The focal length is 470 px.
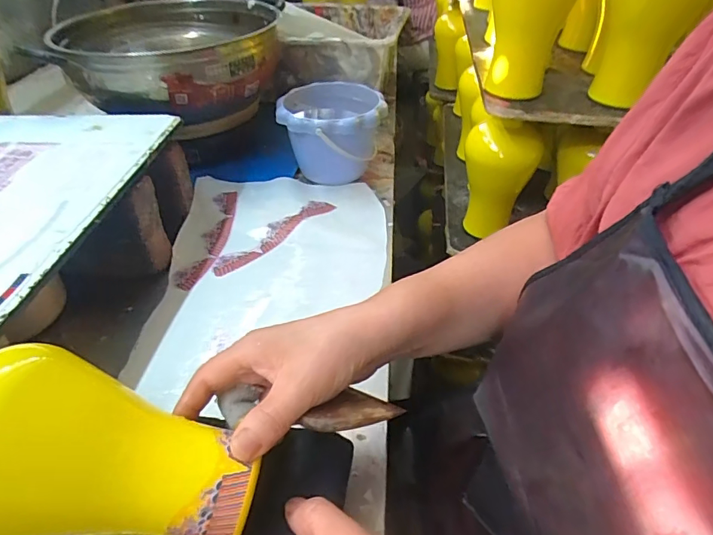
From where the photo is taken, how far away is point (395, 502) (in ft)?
1.38

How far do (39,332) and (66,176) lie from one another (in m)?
0.16

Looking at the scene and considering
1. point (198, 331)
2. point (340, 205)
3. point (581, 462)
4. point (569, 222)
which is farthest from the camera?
point (340, 205)

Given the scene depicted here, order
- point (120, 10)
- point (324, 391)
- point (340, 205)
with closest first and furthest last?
point (324, 391), point (340, 205), point (120, 10)

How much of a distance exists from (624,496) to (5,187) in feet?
1.88

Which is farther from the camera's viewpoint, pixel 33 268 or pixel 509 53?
pixel 509 53

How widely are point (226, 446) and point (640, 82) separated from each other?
56.1 centimetres

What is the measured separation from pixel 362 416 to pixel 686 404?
0.533 ft

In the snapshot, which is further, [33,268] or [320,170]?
[320,170]

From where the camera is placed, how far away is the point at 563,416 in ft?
0.74

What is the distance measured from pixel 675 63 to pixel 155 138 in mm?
503

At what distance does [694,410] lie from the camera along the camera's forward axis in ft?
0.58

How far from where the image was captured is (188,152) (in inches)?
29.19

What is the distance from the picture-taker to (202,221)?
2.086 ft

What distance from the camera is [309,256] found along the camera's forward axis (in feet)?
1.90

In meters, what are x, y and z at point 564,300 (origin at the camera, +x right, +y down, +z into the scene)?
(0.112, 0.018, 0.253)

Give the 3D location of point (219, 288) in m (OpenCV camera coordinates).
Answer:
(-0.161, 0.025, 0.541)

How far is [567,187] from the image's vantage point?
375mm

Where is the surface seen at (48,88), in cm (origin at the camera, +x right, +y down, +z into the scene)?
(-80.8, -46.8, 119.8)

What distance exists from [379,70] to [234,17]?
0.935 feet

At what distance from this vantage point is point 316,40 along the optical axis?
86.4 cm

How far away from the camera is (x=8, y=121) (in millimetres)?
593

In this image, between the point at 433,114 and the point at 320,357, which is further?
the point at 433,114
